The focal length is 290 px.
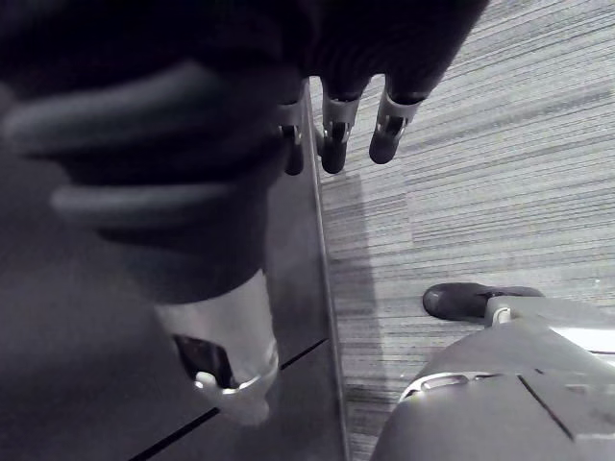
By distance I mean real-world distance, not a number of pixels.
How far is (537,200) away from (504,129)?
0.467 feet

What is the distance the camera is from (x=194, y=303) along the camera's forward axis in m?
0.06

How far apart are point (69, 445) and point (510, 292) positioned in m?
0.60

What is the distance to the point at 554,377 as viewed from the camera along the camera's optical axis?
0.13 m

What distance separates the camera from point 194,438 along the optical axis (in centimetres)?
19.3

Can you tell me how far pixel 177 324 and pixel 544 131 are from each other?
0.67 meters

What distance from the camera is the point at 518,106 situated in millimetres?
519

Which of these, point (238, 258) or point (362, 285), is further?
point (362, 285)

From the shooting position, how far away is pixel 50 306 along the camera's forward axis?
0.434 feet

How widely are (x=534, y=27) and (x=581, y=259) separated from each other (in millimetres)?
424

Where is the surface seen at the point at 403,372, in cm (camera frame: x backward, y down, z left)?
(-59.3, 27.0, -21.3)

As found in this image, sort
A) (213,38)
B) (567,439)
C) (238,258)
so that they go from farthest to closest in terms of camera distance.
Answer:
(567,439), (238,258), (213,38)

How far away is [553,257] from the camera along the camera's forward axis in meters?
0.49

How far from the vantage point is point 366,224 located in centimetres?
62.8

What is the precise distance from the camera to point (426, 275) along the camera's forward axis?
1.887 ft

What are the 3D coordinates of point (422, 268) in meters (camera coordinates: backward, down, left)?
(-0.578, 0.055, -0.246)

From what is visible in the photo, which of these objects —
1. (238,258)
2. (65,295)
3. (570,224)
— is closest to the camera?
(238,258)

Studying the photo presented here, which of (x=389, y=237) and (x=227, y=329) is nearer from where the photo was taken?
(x=227, y=329)

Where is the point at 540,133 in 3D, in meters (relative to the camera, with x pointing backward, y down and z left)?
(-0.504, -0.189, -0.424)

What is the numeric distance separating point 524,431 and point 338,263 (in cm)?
55.7

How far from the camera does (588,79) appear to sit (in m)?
0.48

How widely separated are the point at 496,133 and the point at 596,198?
7.52 inches

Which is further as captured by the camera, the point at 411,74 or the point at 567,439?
the point at 567,439
